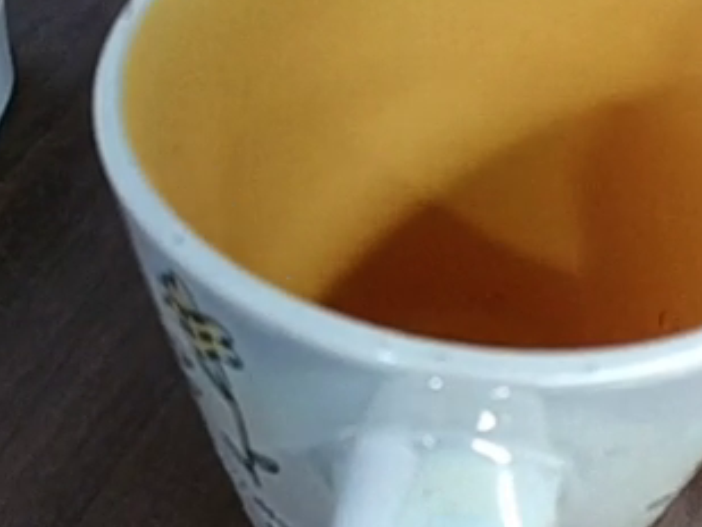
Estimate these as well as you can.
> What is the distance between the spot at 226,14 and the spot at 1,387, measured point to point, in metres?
approximately 0.141 m
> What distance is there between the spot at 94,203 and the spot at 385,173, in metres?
approximately 0.120 m
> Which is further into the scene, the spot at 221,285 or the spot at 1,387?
the spot at 1,387
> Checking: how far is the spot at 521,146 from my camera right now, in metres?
approximately 0.131 m
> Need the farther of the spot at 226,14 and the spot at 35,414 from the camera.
the spot at 35,414
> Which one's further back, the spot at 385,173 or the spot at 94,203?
the spot at 94,203
